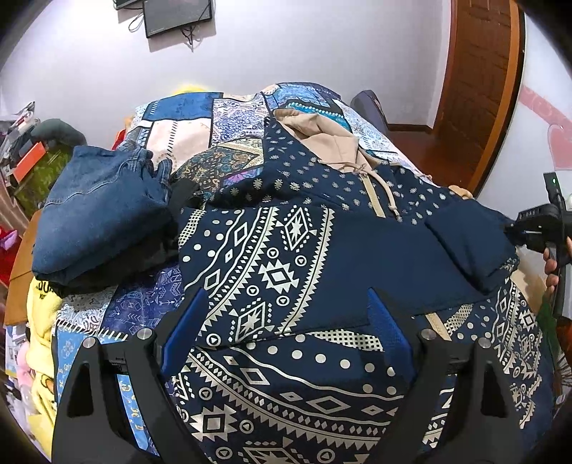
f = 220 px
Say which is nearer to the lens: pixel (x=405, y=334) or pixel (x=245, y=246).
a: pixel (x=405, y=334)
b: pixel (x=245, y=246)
a
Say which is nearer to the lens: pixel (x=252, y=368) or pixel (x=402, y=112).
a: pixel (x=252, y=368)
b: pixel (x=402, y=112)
a
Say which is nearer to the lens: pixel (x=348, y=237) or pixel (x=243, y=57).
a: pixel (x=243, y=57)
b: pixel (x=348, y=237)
b
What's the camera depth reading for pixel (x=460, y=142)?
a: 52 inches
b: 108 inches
a
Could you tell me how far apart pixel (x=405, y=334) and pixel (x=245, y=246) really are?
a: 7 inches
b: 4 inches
a
